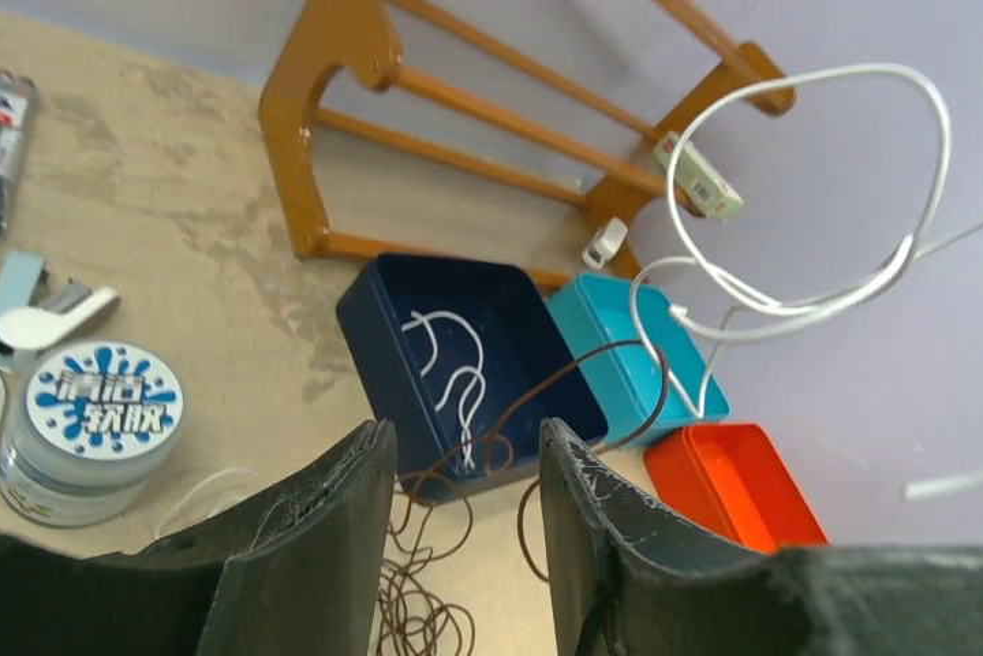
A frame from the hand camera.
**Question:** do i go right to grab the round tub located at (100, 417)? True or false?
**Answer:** False.

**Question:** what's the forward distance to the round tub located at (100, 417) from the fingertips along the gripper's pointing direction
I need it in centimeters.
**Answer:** Around 5.9 centimetres.

